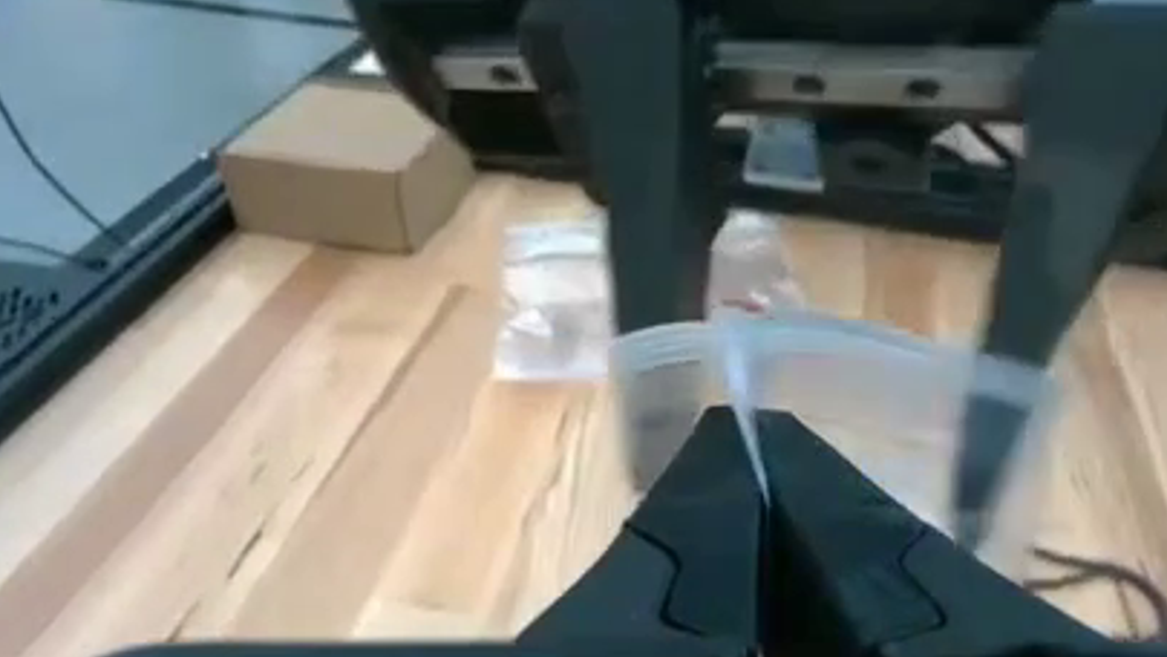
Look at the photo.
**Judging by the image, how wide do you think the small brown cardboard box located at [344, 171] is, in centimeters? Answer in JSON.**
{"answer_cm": 13.8}

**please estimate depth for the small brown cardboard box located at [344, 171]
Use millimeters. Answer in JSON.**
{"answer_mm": 505}

